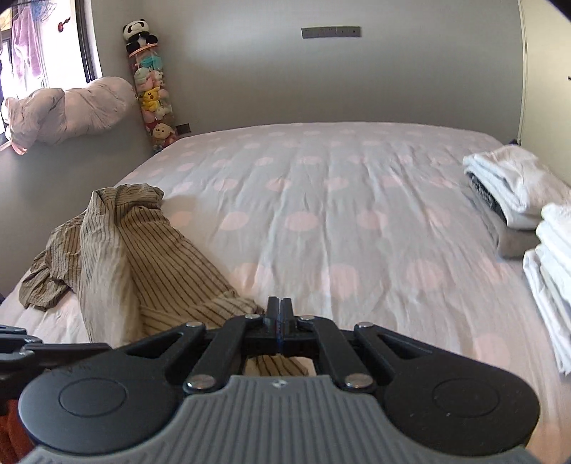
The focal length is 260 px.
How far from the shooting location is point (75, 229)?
53.7 centimetres

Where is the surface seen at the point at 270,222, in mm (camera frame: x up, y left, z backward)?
(49, 20, -564)

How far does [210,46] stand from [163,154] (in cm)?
110.5

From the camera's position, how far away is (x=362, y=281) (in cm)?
40.4

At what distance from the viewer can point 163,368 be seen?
6.2cm

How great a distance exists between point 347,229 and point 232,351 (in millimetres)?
464

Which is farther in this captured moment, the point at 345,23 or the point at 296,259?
the point at 345,23

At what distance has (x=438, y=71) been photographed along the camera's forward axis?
1.296 m

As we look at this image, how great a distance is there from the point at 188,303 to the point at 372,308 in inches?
10.85

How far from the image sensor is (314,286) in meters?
0.409

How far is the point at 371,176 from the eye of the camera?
0.696 meters

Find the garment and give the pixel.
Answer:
[142, 257]

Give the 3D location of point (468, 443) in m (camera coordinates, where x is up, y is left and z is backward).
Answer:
(-0.039, -0.038, -0.033)

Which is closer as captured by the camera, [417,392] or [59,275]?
[417,392]

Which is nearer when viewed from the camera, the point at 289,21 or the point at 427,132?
the point at 427,132

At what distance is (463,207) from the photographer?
0.531 meters

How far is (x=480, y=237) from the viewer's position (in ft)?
1.457

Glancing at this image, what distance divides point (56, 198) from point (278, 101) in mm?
1633
